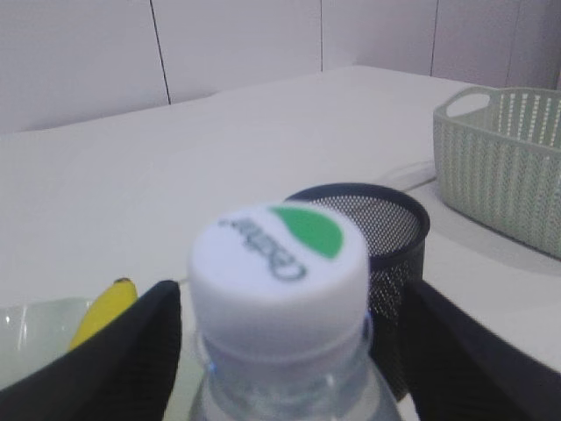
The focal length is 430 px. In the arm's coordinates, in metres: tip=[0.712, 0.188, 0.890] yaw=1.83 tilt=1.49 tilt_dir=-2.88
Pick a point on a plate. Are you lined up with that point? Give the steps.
Plate: at (26, 326)
Where the gripper would land if it went straight down: below the picture
Offset right in the picture: about -0.156 m
Offset up in the picture: about 0.101 m
Picture right, in the arm's axes = (cos(yaw), sin(yaw)) = (cos(1.83), sin(1.83)) = (-0.256, 0.967)
Picture up, in the arm's axes = (-sin(yaw), cos(yaw)) = (-0.967, -0.256)
Move = offset right * picture right + offset up * picture up = -0.156 * (-0.256, 0.967) + 0.101 * (-0.967, -0.256) = (-0.058, -0.177) m
New position = tip + move = (0.712, 0.188) + (-0.058, -0.177) = (0.654, 0.011) m
Length of the move = sqrt((-0.058)^2 + (-0.177)^2) = 0.186 m
Lined up (within 0.02 m)? 0.186 >= 0.02, so no
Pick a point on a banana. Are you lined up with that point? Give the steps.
Banana: at (98, 311)
Where the gripper would land if it went straight down: below the picture
Offset right in the picture: about -0.100 m
Offset up in the picture: about 0.081 m
Picture right, in the arm's axes = (cos(yaw), sin(yaw)) = (cos(1.83), sin(1.83)) = (-0.256, 0.967)
Picture up, in the arm's axes = (-sin(yaw), cos(yaw)) = (-0.967, -0.256)
Move = offset right * picture right + offset up * picture up = -0.100 * (-0.256, 0.967) + 0.081 * (-0.967, -0.256) = (-0.053, -0.117) m
New position = tip + move = (0.712, 0.188) + (-0.053, -0.117) = (0.659, 0.071) m
Length of the move = sqrt((-0.053)^2 + (-0.117)^2) = 0.128 m
Lined up (within 0.02 m)? 0.128 >= 0.02, so no
